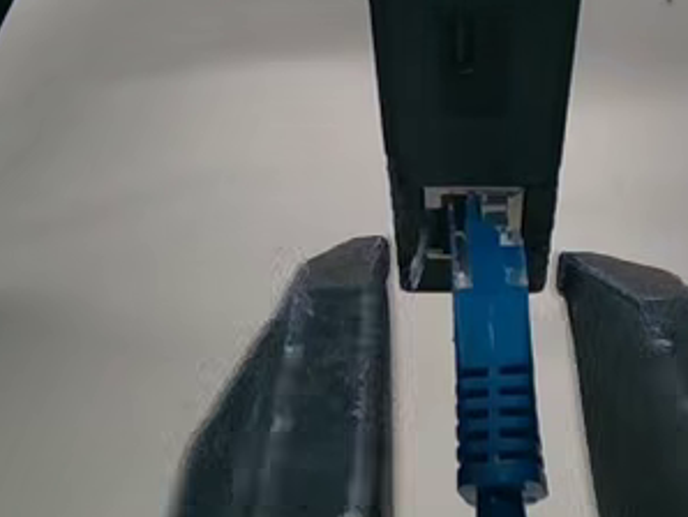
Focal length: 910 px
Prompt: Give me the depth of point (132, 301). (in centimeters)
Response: Maybe 26.3 cm.

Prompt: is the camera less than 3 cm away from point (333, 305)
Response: no

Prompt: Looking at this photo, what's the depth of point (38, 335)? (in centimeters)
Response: That's 26.3 cm.

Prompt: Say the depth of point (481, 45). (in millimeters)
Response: About 80 mm.

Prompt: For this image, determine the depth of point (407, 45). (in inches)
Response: That's 3.2 in.

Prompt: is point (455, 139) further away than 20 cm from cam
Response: no

